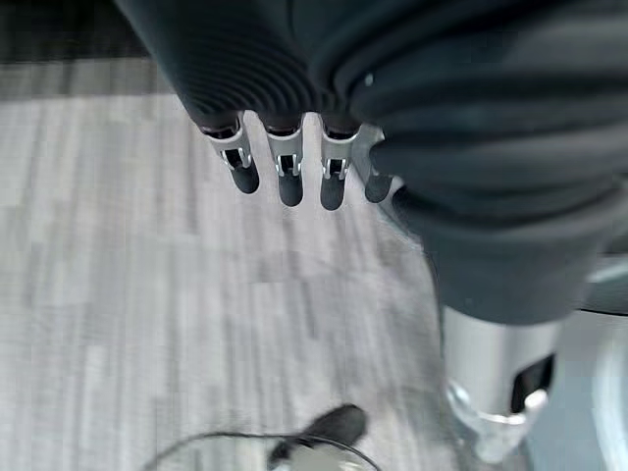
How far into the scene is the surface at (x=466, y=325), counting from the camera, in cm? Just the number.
6.1
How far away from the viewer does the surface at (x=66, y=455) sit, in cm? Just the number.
45.7
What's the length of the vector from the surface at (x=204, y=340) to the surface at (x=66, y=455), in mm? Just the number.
250
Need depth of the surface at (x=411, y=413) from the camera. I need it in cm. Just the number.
52.3
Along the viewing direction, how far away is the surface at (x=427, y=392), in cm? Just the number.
53.7
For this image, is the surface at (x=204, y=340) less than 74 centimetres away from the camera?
Yes
